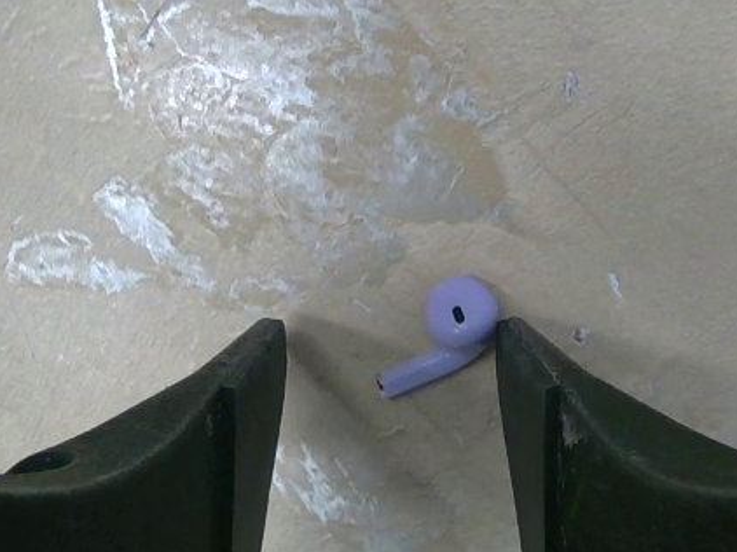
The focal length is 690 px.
[request] Find the purple earbud and give the pixel.
[reply] (456, 310)
[request] Quick check: how far is pixel (411, 198) from pixel (264, 341) (mm)? Spell it out.
[reply] forty-six millimetres
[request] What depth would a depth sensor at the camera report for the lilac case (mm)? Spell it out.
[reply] no lilac case in this image
[request] Locate the table with one point.
[reply] (664, 41)
